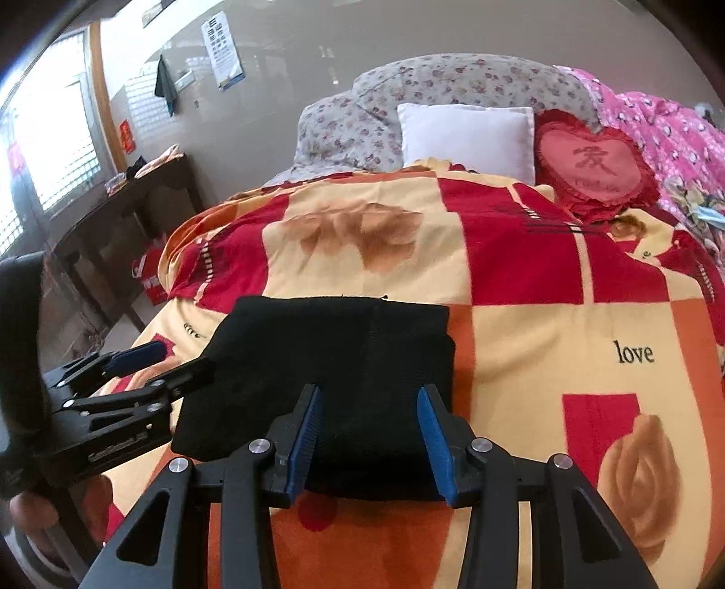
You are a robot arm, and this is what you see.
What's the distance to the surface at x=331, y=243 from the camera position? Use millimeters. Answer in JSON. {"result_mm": 317}
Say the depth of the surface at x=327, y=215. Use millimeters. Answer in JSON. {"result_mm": 325}
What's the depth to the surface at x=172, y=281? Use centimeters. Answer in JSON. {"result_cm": 52.4}
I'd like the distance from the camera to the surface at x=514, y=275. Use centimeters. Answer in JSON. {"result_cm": 24.3}
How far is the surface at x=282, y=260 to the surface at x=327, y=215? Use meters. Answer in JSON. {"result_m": 0.083}
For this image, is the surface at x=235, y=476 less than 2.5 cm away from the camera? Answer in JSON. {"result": false}
